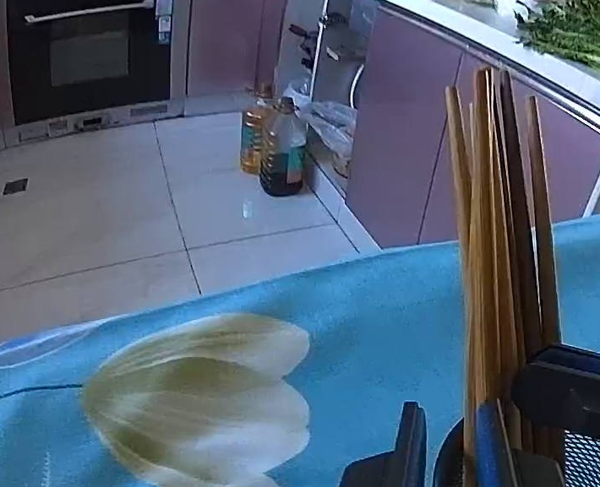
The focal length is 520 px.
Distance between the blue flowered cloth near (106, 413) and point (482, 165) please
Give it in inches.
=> 8.7 inches
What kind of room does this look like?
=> a kitchen
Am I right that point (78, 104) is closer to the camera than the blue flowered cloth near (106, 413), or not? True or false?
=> False
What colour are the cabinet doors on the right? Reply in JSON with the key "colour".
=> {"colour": "purple"}
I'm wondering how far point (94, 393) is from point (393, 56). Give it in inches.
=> 45.4 inches
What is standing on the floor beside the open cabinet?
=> two large plastic bottles
